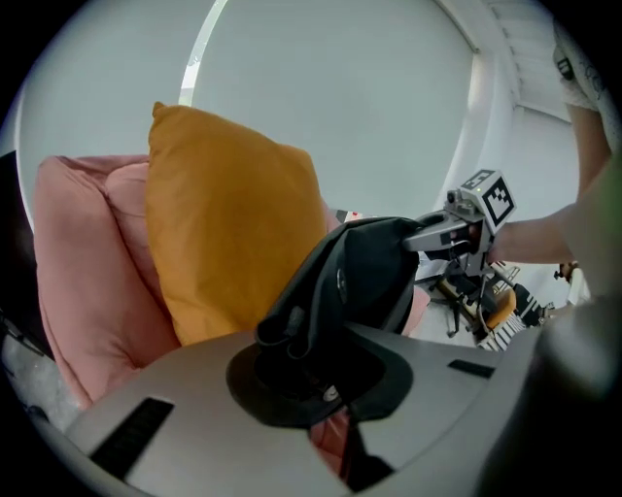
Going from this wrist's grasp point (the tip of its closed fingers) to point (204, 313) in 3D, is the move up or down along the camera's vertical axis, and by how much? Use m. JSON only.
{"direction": "down", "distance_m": 0.034}

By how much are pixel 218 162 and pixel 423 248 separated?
316mm

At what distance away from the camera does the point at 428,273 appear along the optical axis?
1457 millimetres

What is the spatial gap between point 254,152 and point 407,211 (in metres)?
1.148

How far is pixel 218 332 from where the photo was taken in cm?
16.3

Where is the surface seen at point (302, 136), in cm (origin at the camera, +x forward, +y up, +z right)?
(56.4, 49.7, -4.4)

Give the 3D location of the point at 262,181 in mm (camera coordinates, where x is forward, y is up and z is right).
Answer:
(219, 108, -81)

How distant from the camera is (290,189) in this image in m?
0.262

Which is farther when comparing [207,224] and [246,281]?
[246,281]

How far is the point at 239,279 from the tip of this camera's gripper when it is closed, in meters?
0.140

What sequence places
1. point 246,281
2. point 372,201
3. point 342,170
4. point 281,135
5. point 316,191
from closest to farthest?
point 246,281 → point 316,191 → point 281,135 → point 342,170 → point 372,201

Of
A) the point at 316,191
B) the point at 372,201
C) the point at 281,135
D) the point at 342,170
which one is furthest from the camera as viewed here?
the point at 372,201

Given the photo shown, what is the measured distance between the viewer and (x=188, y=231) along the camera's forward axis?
15.4 centimetres

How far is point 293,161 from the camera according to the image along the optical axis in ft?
0.938

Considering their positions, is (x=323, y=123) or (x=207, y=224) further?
(x=323, y=123)

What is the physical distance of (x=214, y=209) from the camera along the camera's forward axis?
6.75 inches

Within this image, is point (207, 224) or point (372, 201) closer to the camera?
point (207, 224)

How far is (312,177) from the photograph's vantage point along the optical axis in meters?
0.334

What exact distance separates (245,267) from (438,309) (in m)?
1.779

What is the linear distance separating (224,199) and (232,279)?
111 millimetres

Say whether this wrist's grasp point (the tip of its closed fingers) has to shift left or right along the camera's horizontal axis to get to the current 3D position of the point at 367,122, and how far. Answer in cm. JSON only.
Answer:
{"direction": "right", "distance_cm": 27.2}

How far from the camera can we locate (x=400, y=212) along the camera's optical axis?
985 mm

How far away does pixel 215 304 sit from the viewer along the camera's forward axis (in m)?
0.165

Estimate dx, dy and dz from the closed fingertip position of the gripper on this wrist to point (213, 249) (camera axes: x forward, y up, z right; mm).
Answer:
(61, 50, -138)

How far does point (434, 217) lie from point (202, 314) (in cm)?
39.1

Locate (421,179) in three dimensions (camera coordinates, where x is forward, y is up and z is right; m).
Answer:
(0.860, 0.493, 0.783)

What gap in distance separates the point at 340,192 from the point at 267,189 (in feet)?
2.090
